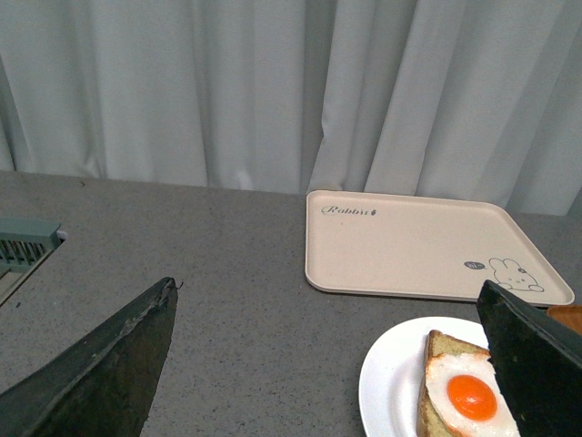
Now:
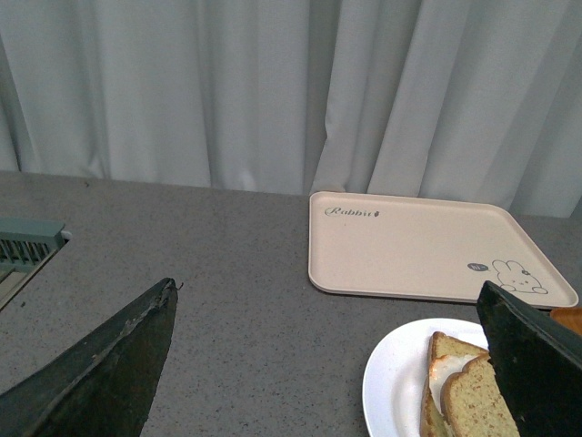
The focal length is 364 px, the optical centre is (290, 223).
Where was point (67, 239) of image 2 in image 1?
[63, 239]
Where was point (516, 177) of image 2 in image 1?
[513, 176]
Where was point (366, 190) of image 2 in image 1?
[362, 189]
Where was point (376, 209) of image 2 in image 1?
[373, 208]
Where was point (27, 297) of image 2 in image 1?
[22, 297]
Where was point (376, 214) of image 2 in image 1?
[373, 212]
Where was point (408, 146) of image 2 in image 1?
[405, 144]
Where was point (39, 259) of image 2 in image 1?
[35, 259]
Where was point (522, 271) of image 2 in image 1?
[518, 269]
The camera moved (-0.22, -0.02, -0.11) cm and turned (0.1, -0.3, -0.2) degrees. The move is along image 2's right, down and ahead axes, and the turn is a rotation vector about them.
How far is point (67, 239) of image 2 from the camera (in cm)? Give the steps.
Same point in image 1: (63, 239)
Lens distortion: small
With the camera's turn undone = (63, 239) rotated by (-0.1, 0.3, 0.2) degrees = (66, 239)
Parallax in x = 66 - 67 = -1 px, too small to triangulate
Depth ≈ 57.8 cm
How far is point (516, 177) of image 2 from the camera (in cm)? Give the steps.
Same point in image 1: (513, 176)
Lens distortion: small
With the camera's turn undone = (513, 176) rotated by (-0.1, 0.3, 0.2) degrees = (516, 177)
Parallax in x = 516 - 516 = 0 px, too small to triangulate
Depth ≈ 66.8 cm
